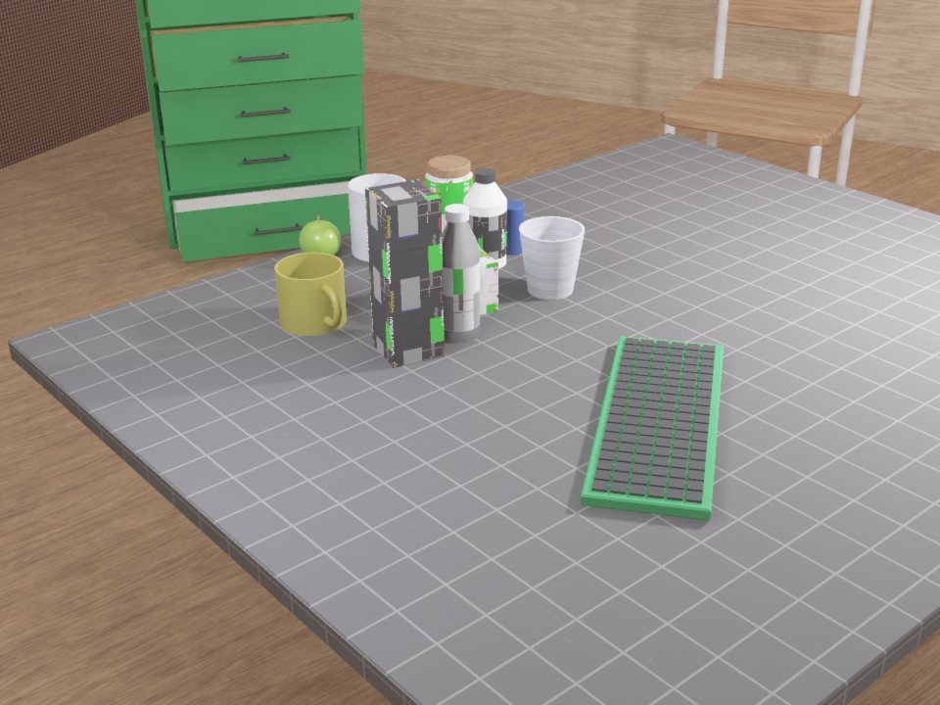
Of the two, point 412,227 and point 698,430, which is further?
point 412,227

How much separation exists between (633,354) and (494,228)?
13.36 inches

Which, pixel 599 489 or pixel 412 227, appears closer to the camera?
pixel 599 489

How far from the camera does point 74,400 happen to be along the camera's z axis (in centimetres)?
143.2

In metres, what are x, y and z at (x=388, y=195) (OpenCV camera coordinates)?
(-0.096, -0.185, 1.422)

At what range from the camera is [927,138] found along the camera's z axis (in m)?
4.25

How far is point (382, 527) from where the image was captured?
1.20 meters

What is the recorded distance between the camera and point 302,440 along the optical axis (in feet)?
4.42

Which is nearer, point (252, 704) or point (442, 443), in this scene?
point (442, 443)

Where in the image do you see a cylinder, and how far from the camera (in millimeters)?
(513,225), 1770 millimeters

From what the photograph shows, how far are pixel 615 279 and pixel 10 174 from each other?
3.03m

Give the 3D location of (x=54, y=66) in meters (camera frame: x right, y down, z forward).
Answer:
(-1.470, -1.013, 4.280)

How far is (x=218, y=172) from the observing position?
3.47m

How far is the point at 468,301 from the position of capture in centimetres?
152.6

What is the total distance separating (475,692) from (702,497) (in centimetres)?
34.0

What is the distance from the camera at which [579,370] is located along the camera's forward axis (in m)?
1.48

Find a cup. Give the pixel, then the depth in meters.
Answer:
[551, 257], 1.617 meters

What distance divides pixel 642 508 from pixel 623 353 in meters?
0.31

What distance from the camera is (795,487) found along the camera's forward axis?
1.26 metres
